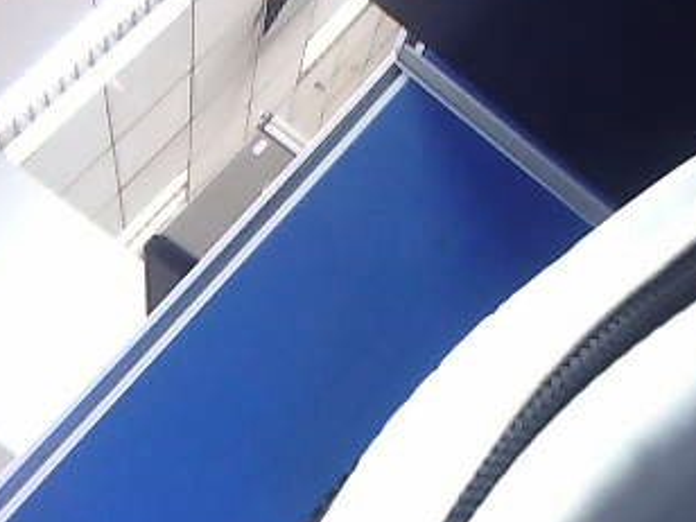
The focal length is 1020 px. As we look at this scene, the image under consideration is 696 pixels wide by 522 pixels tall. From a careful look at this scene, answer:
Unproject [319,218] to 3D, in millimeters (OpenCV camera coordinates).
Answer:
(-17, -26, 636)

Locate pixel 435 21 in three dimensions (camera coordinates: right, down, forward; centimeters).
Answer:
(4.2, -11.3, 50.1)

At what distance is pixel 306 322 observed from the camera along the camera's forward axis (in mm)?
608

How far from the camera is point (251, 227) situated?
0.630 metres

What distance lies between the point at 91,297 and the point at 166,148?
1441mm

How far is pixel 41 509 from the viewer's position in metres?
0.553

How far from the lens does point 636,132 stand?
46.1 centimetres

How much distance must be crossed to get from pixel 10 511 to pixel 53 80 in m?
2.339

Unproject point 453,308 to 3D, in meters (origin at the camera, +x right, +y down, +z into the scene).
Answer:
(0.064, 0.029, 0.622)

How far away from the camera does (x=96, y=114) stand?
3005mm

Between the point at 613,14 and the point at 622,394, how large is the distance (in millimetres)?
354

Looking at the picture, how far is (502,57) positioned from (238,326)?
222mm

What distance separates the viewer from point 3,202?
6.934ft

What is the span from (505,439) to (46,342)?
2009 millimetres

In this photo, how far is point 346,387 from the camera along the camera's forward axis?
59.5cm

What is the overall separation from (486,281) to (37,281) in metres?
1.582

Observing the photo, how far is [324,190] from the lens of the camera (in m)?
0.643

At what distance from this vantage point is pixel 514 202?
65.6cm
